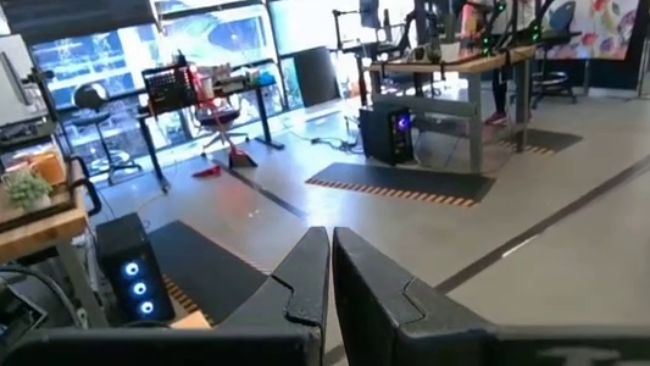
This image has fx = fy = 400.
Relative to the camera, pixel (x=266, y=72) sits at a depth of 4.44 m.
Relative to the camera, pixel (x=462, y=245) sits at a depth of 2.24 m.
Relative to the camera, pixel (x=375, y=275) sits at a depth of 0.08 m.
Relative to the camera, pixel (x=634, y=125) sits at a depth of 3.32 m.
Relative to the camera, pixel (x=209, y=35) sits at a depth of 4.99 m.
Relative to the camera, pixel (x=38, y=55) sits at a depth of 4.14 m.
